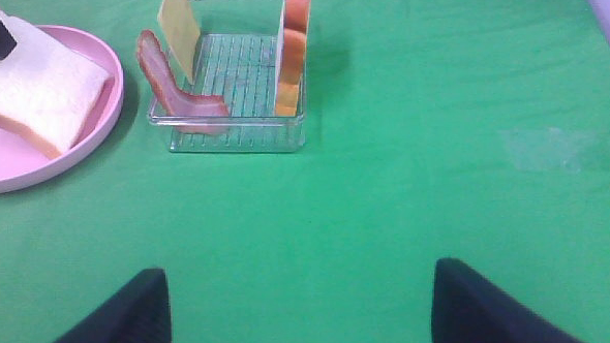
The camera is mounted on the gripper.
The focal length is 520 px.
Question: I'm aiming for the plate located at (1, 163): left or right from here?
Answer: left

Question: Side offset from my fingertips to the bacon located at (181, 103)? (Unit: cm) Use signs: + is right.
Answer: -9.6

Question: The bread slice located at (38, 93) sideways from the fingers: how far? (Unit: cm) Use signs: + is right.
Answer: -22.1

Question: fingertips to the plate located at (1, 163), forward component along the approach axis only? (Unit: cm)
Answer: 32.9

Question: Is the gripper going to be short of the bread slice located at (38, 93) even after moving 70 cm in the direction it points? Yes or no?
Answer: No

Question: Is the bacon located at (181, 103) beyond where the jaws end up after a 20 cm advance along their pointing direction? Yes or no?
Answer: Yes

